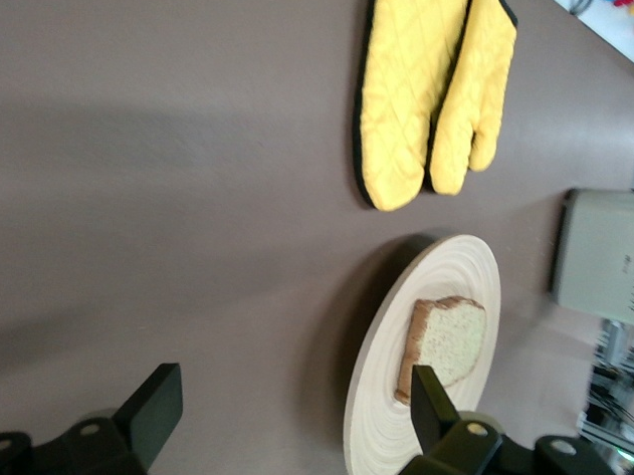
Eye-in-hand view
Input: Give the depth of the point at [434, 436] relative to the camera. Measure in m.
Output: About 0.116 metres from the camera.
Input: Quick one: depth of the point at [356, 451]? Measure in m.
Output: Around 0.345 metres.
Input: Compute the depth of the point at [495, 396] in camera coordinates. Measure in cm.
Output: 70.1 centimetres.
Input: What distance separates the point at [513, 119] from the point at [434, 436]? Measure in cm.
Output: About 54.5 centimetres.
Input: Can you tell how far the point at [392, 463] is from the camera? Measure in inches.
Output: That's 16.3 inches.
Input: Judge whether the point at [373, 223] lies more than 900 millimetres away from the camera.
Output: No
